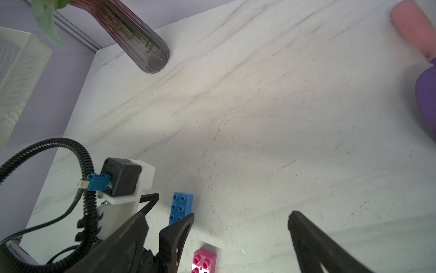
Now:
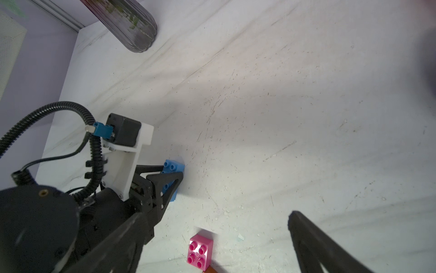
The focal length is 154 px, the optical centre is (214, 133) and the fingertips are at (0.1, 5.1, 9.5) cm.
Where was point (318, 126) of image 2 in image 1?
[316, 146]
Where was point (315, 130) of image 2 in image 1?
[313, 150]
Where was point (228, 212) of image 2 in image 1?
[231, 227]
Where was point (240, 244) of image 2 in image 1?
[243, 259]
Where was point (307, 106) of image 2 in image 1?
[305, 128]
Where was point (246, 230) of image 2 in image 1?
[249, 245]
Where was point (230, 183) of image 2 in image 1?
[234, 198]
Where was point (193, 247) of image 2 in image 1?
[197, 261]
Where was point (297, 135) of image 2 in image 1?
[297, 154]
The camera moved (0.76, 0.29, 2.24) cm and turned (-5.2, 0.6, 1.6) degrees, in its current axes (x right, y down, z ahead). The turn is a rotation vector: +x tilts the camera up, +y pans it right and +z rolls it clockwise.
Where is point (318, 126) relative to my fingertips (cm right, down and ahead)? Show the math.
Same point in image 1: (316, 146)
Lens distortion: small
With the camera's turn undone = (316, 146) rotated by (5.2, -0.6, -1.6) degrees = (314, 129)
Disparity in x = 314 - 318 = -4 px, too small to triangulate
Depth ≈ 21.8 cm
Right of the camera = (x - centre x) × depth / focal length = (318 - 214) × 21.8 / 154 = 14.7 cm
Down from the camera = (y - centre y) × depth / focal length = (126 - 133) × 21.8 / 154 = -1.0 cm
From the fingertips = (right, down, depth) - fingertips = (14.7, -1.0, 21.8) - (0.1, 5.1, 9.5) = (14.6, -6.1, 12.3) cm
Would closing now pinch that exact spot? no
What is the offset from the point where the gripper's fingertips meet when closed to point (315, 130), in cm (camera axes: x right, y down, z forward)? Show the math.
Same point in image 1: (313, 150)
Lens distortion: small
With the camera's turn undone = (313, 150) rotated by (5.2, -0.6, -1.6) degrees = (310, 133)
Disparity in x = 310 - 315 = -5 px, too small to triangulate
Depth ≈ 21.9 cm
Right of the camera = (x - centre x) × depth / focal length = (315 - 214) × 21.9 / 154 = 14.4 cm
Down from the camera = (y - centre y) × depth / focal length = (130 - 133) × 21.9 / 154 = -0.4 cm
From the fingertips = (right, down, depth) - fingertips = (14.4, -0.4, 21.9) - (0.1, 5.1, 9.5) = (14.3, -5.5, 12.4) cm
Would closing now pinch that exact spot? no
